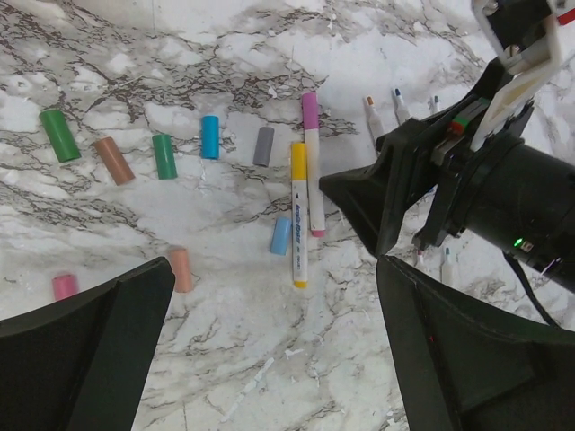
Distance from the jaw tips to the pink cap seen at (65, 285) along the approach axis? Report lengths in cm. 3.0 cm.
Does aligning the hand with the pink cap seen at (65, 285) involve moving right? No.
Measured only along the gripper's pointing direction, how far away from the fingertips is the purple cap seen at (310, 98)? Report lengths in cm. 18.4 cm.
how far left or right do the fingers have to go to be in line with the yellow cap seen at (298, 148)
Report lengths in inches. 0.6 in to the right.
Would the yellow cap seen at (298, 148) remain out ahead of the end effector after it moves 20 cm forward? No.
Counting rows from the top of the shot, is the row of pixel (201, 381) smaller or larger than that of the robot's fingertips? Larger.
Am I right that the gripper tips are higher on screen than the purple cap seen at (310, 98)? No.
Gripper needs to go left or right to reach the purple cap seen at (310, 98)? Right.
